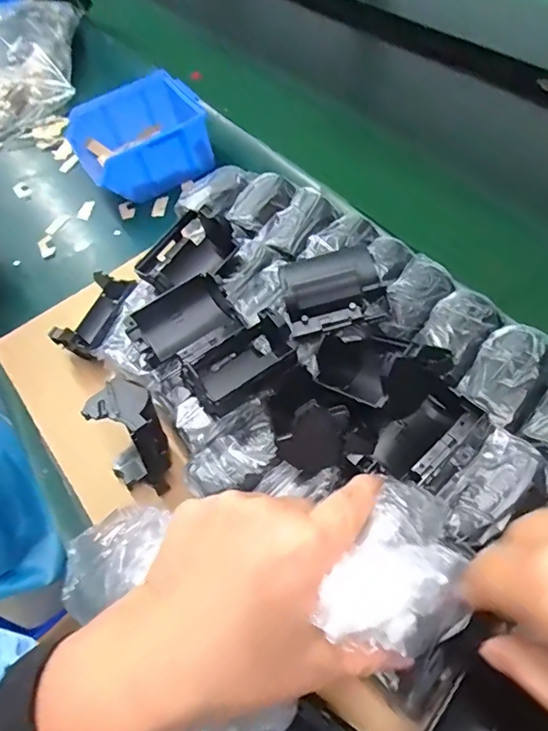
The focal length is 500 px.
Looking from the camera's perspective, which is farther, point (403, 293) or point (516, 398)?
point (403, 293)

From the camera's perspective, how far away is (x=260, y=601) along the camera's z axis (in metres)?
0.18

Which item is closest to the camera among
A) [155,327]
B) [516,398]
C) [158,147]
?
[516,398]

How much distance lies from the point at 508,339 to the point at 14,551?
24.87 inches

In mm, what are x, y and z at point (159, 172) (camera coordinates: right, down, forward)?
(-120, -200, 522)

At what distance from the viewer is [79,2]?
2.575ft

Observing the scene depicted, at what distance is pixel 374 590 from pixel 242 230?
1.036 ft

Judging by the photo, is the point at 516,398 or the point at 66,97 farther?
the point at 66,97

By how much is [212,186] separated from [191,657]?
381 mm

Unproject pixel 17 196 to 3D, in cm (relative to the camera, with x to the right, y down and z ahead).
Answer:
(-29.7, -19.5, 57.9)

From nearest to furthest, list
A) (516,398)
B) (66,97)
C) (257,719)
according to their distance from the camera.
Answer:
(257,719) < (516,398) < (66,97)

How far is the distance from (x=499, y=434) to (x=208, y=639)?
192 mm

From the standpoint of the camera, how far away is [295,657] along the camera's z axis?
0.19 meters

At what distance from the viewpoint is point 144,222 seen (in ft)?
1.79

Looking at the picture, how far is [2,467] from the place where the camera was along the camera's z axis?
57.4 centimetres

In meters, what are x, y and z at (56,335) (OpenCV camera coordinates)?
(-0.169, -0.023, 0.389)

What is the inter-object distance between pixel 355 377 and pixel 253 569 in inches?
6.65

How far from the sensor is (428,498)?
233 mm

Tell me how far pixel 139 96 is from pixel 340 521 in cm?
55.0

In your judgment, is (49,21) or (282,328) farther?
(49,21)

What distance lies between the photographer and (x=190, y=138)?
509 mm

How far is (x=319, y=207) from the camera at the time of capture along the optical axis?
1.371 ft

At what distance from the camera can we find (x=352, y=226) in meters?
0.40
